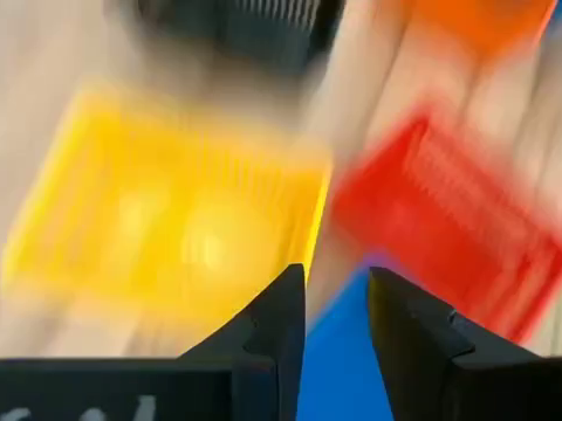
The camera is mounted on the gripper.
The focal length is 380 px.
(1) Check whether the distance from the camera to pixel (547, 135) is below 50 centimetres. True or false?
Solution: true
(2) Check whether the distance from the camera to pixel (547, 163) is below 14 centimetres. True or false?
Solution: false
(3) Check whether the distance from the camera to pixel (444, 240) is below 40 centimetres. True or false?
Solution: true
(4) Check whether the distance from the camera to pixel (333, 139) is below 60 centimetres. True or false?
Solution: true
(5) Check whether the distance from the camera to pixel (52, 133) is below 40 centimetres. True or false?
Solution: true
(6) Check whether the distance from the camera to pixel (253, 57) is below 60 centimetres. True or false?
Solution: true
